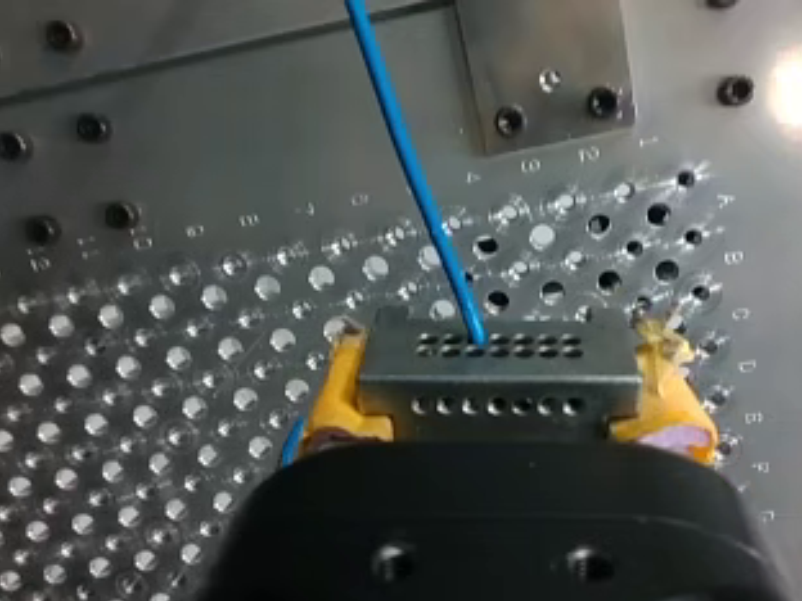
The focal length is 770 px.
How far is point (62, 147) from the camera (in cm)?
26.8
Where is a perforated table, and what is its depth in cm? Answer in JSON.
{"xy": [147, 386], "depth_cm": 29.1}
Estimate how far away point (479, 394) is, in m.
0.119
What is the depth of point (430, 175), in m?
0.264
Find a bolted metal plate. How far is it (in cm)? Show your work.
Pixel: (538, 62)
Edge pixels: (466, 79), (625, 50)
Apparent span = √((625 − 466)² + (79 − 50)²) = 162 px
Actual span ≈ 5.2 cm
Distance from the camera = focal length × actual span ÷ apparent span = 770 × 5.2 ÷ 162 = 24.7 cm
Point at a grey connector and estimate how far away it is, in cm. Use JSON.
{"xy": [494, 350], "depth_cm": 12.4}
